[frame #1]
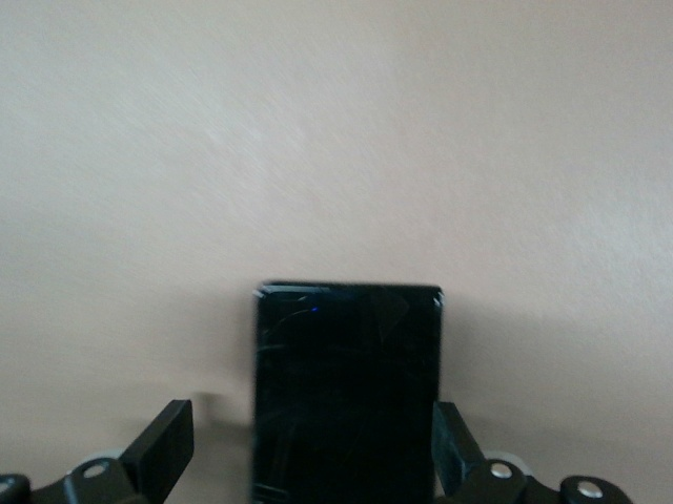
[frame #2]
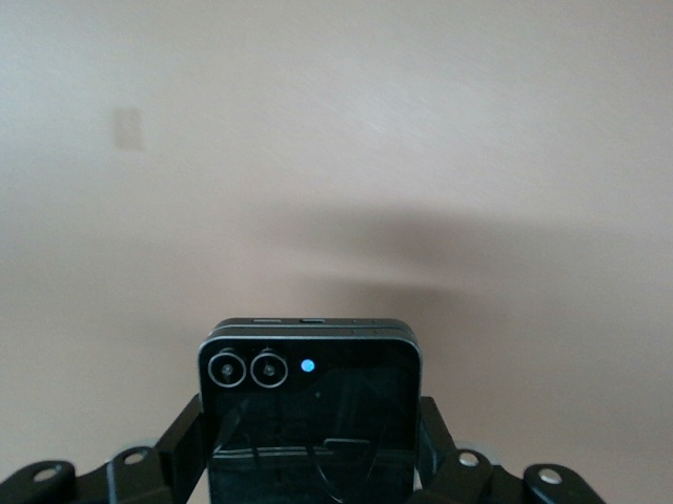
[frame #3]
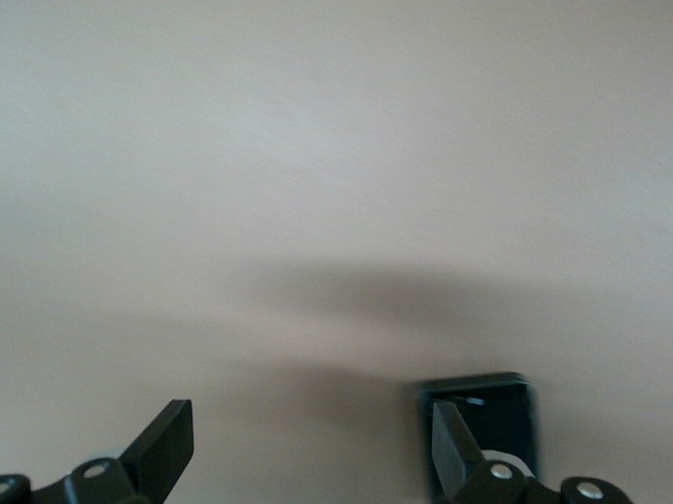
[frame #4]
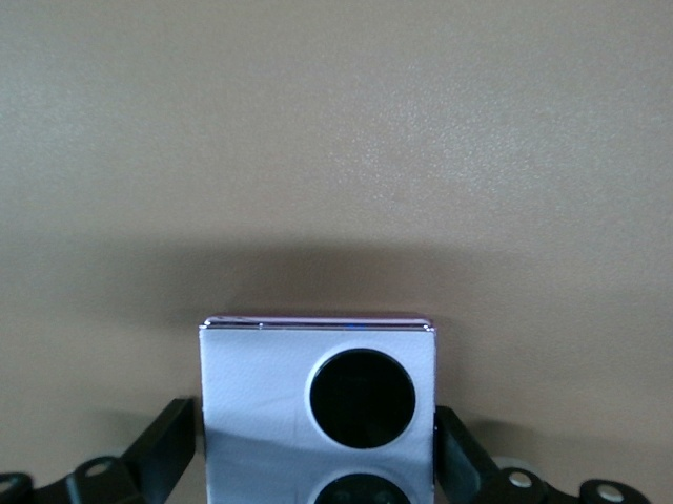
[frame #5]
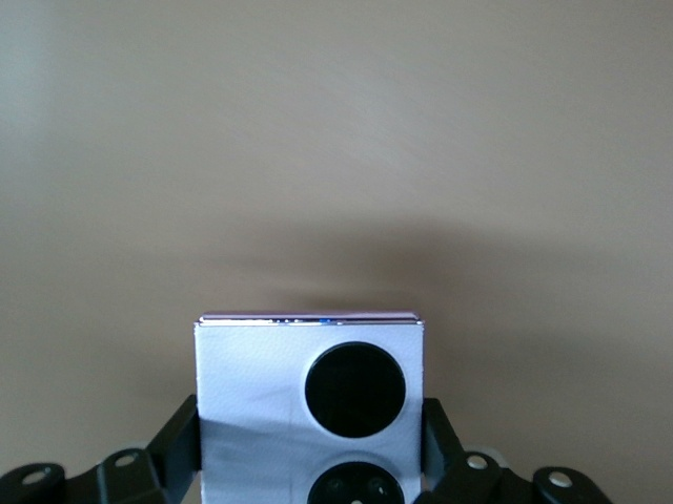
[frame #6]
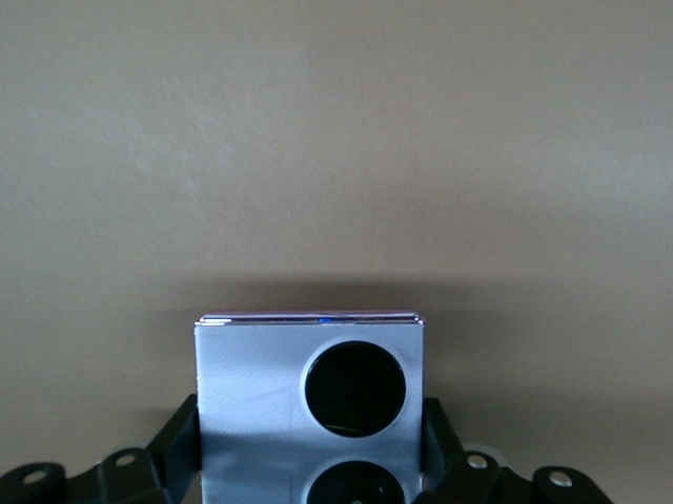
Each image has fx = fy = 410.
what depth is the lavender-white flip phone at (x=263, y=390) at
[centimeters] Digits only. 12.8
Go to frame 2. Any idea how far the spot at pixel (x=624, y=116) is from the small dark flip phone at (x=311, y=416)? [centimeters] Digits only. 25.1
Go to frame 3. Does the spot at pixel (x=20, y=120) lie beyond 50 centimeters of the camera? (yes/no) no
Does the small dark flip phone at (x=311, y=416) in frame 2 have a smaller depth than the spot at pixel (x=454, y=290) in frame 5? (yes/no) yes
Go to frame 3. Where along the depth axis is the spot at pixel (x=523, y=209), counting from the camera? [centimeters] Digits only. 24.9
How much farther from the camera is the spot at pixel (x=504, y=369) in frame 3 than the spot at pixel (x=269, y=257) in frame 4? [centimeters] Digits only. 12.5
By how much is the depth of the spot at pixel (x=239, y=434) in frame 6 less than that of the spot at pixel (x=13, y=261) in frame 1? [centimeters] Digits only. 2.7
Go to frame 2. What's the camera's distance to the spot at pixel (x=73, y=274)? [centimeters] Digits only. 33.7
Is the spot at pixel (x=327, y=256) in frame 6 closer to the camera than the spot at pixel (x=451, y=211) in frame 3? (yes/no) yes
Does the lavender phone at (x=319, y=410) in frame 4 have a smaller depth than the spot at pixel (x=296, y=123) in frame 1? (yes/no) yes
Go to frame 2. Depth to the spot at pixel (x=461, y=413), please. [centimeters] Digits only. 30.1
